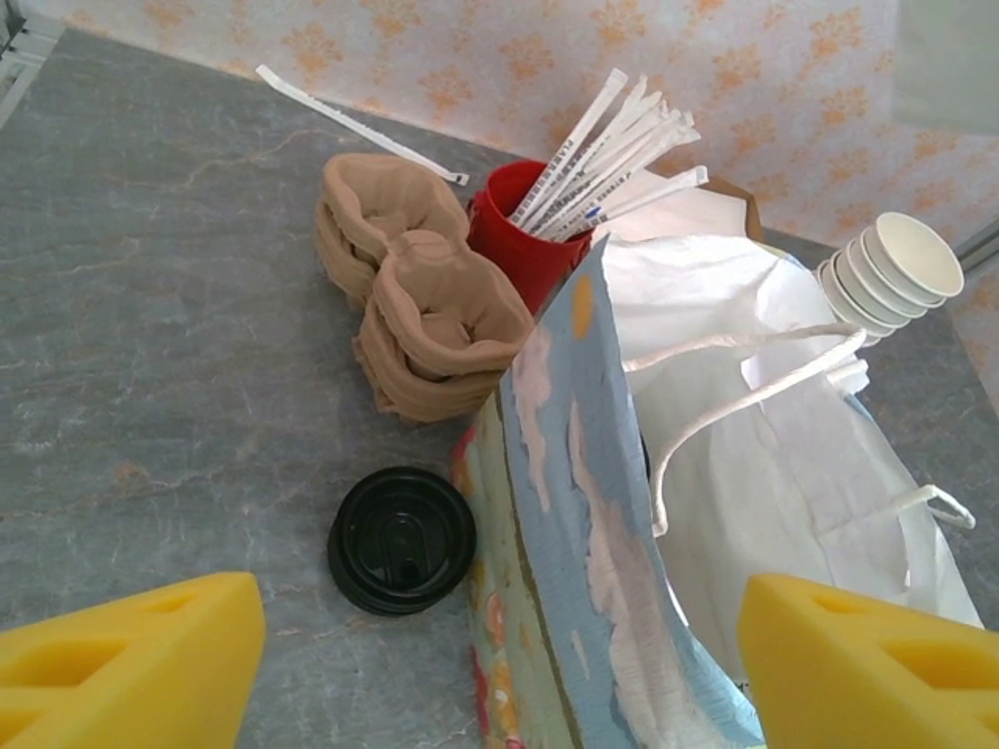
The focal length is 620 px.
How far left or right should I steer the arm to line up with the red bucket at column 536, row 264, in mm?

Right 28 mm

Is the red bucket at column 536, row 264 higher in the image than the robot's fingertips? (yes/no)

Yes

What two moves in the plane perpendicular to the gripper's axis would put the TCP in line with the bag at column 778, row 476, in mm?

Right 144 mm and down 112 mm

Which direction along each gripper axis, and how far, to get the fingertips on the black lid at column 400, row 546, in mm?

Left 64 mm, down 202 mm and forward 241 mm

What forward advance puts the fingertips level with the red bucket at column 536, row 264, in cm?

42.3 cm

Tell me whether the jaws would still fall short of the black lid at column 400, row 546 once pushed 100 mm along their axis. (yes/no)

Yes

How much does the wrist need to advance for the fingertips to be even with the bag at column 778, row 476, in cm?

19.5 cm

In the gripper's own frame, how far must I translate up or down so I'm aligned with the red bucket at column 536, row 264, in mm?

Down 65 mm

